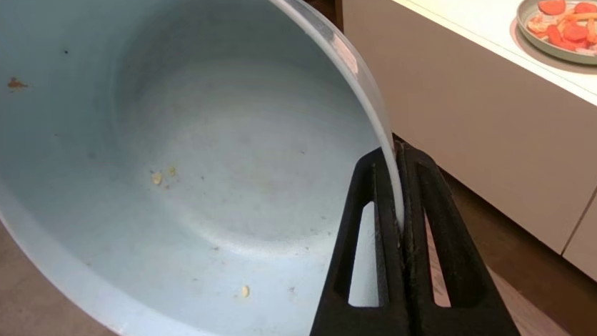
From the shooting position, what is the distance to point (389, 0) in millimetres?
800

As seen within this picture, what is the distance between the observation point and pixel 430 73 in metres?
0.80

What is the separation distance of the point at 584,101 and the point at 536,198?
21.1 cm

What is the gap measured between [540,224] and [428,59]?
13.65 inches

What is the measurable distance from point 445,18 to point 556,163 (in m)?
0.29

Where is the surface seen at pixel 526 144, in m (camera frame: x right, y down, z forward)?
(0.360, -0.038, 0.686)

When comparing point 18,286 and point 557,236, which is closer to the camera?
point 557,236

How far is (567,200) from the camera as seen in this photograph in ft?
2.19

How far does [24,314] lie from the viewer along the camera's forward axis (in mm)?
939

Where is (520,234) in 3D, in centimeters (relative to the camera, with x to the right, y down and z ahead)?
(46.2, 13.9, 90.0)

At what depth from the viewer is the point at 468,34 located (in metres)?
0.69

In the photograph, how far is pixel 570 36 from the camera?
0.63 meters

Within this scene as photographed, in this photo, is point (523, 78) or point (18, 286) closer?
point (523, 78)

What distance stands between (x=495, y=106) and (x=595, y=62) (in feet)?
0.51

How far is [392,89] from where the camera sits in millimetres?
922

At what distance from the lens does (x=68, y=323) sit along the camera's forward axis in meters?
0.91

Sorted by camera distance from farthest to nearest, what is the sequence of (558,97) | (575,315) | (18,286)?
(18,286) > (575,315) > (558,97)
